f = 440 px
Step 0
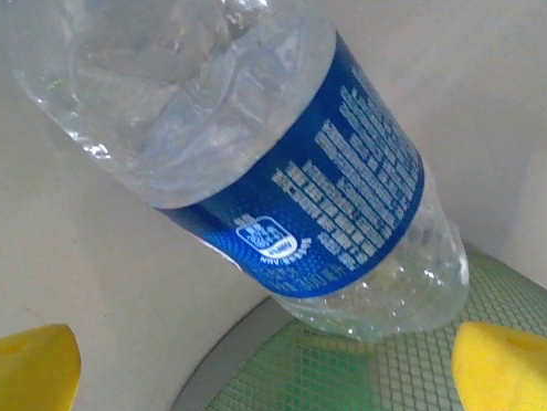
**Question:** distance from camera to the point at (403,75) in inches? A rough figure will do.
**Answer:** 6

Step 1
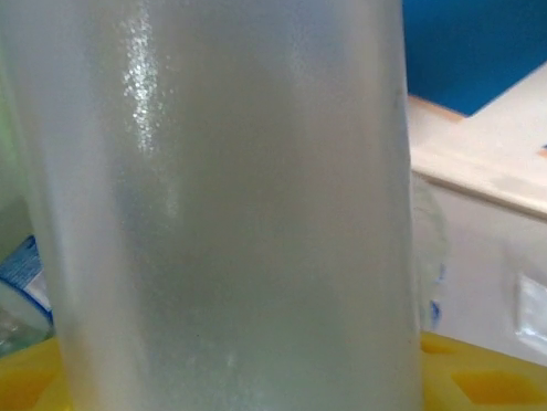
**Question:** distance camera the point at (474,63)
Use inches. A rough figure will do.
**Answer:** 18

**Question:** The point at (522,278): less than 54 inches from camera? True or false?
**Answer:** True.

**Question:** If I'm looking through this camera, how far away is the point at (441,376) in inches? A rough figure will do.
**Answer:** 3

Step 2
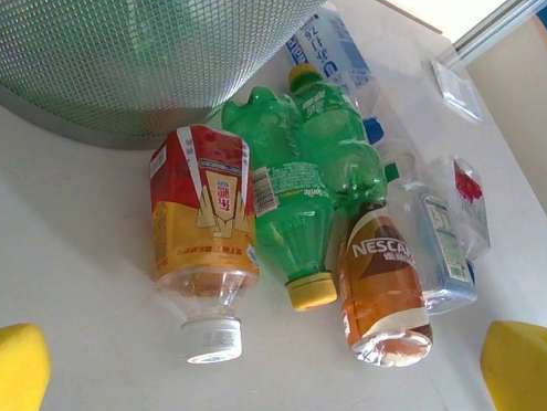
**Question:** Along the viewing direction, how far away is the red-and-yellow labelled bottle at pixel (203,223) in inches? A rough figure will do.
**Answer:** 9

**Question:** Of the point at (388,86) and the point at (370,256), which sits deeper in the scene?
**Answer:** point at (388,86)

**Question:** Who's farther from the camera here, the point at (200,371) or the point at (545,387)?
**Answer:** point at (200,371)

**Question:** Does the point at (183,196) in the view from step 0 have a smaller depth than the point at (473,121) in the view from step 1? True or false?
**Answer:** True.

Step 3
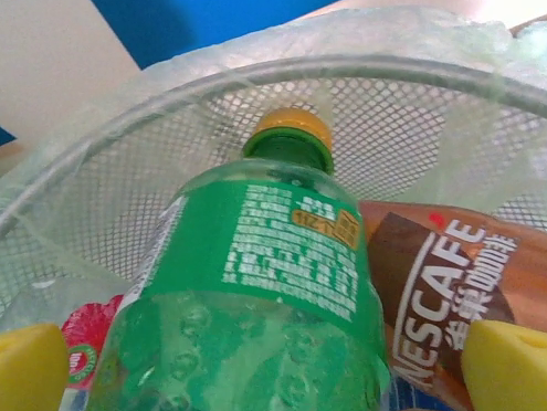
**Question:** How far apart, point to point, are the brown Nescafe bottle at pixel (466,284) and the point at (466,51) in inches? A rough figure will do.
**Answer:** 3

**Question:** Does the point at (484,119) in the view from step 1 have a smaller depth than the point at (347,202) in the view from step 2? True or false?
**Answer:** False.

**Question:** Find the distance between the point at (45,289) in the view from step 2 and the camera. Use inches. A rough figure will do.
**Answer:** 9

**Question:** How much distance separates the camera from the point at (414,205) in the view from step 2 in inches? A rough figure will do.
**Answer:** 15

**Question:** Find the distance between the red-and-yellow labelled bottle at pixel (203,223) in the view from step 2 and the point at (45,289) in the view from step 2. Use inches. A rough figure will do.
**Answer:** 3

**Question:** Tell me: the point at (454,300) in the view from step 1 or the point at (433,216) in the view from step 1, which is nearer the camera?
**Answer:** point at (433,216) in the view from step 1

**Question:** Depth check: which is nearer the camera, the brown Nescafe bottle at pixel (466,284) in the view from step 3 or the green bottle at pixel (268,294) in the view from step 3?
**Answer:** green bottle

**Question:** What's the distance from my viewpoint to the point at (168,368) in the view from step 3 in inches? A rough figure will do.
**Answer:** 3

